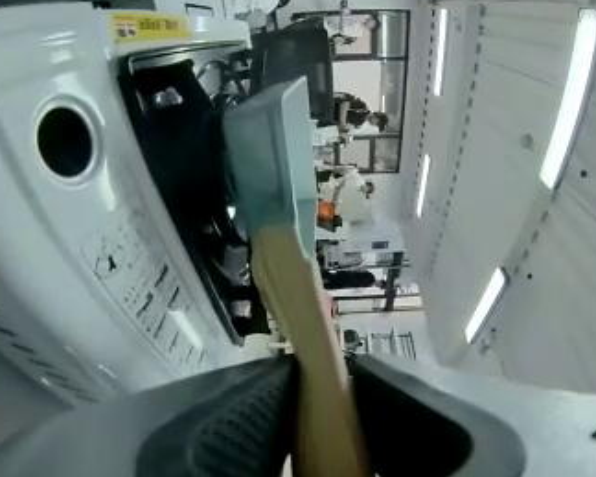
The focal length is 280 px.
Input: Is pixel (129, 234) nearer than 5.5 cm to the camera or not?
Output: No
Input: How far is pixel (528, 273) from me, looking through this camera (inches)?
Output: ~89.7 in
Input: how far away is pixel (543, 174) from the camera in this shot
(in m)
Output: ~1.550 m
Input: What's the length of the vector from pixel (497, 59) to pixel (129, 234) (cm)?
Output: ~389.8 cm
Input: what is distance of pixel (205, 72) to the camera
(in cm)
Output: ~17.9 cm
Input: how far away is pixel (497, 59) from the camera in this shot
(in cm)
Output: ~238.8 cm
